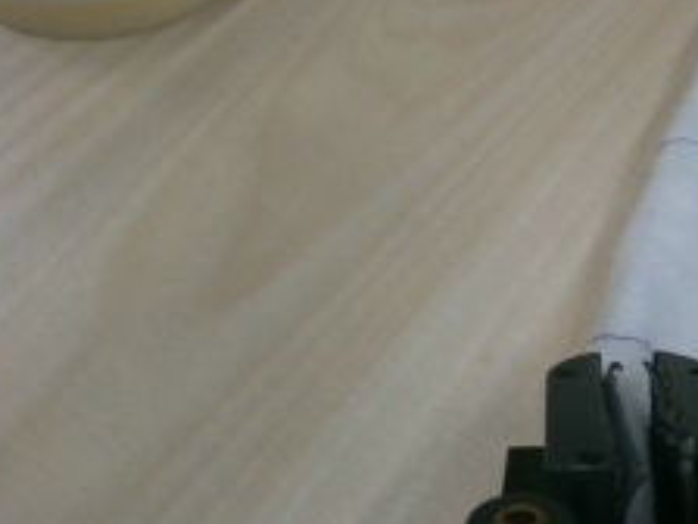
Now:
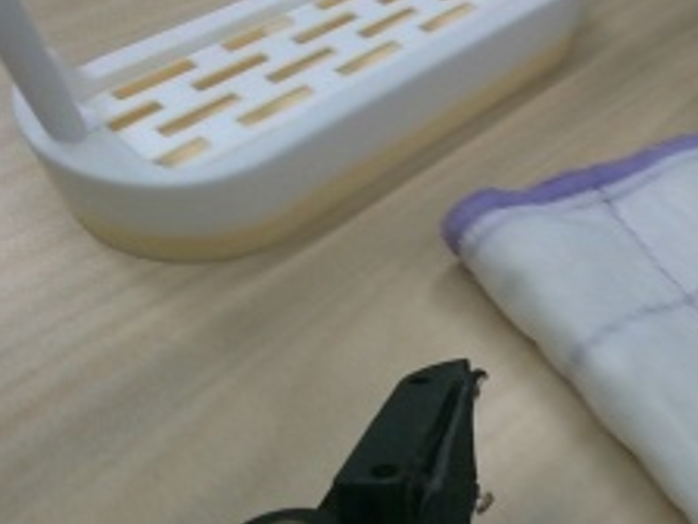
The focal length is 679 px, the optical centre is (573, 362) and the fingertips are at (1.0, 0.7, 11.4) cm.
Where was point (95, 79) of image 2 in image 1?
out of view
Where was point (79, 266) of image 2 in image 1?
[3, 58]
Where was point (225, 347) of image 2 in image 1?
[180, 108]
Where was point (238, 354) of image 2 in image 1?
[195, 112]
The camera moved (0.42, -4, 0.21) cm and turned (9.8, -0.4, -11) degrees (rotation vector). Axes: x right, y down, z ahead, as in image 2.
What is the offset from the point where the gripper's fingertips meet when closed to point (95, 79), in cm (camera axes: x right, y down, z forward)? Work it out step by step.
Match in image 1: out of view, so can't triangulate
Estimated depth ≈ 16.5 cm
Right of the camera ≈ -11.8 cm
Down from the camera ≈ -7.0 cm
Offset = (right, down, depth) - fingertips = (-11.8, -7.0, 16.5) - (1.0, 0.7, 11.4) = (-12.8, -7.7, 5.1) cm
Between the fingers? no
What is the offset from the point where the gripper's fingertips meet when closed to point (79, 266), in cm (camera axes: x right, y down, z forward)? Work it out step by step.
Match in image 1: (3, 58)
Lens distortion: small
With the camera's turn undone = (3, 58) rotated by (-9.8, 0.4, 11) degrees = (103, 97)
Disparity in y = 97 - 266 = -169 px
Pixels from centre = 97 - 362 = -265 px
Depth = (focal length · move down - pixels from centre · move ahead) / disparity = (679 · (-4) - (-265) · 0.21) / (-169) = (-2716 - (-55.65)) / (-169) = -2660.35 / (-169) = 15.7 cm
Right of the camera ≈ -11.6 cm
Down from the camera ≈ -2.2 cm
Offset = (right, down, depth) - fingertips = (-11.6, -2.2, 15.7) - (1.0, 0.7, 11.4) = (-12.6, -2.9, 4.3) cm
Between the fingers? no
